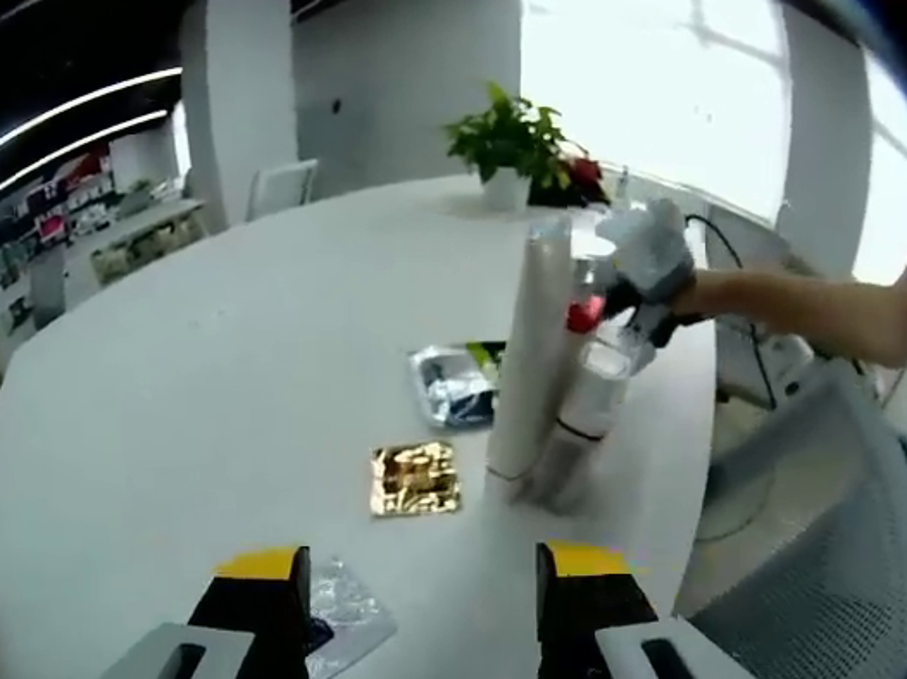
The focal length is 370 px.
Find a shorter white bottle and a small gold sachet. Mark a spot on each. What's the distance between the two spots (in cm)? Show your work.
Shorter white bottle: at (590, 390), depth ≈ 16.5 cm
Small gold sachet: at (414, 479), depth ≈ 26.0 cm
Gap across the image ≈ 10.7 cm
Depth gap = 26.0 - 16.5 = 9.5 cm
Distance = √(gap across the image² + depth gap²) = √(10.7² + 9.5²) = 14.3 cm
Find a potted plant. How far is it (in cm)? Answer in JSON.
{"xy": [512, 138], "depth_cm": 77.8}
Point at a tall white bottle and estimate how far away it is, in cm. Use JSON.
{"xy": [531, 357], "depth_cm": 15.7}
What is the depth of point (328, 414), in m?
0.314
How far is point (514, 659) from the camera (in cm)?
15.9
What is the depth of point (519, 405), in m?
0.178
